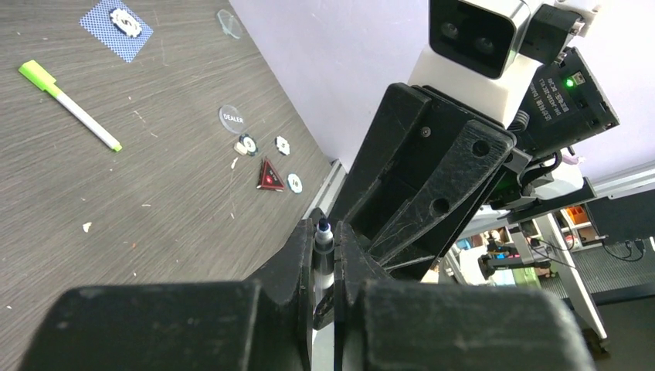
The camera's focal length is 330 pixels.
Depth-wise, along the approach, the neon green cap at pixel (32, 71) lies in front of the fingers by 20.0 cm.
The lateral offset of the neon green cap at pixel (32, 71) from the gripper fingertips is 27.3 cm left.
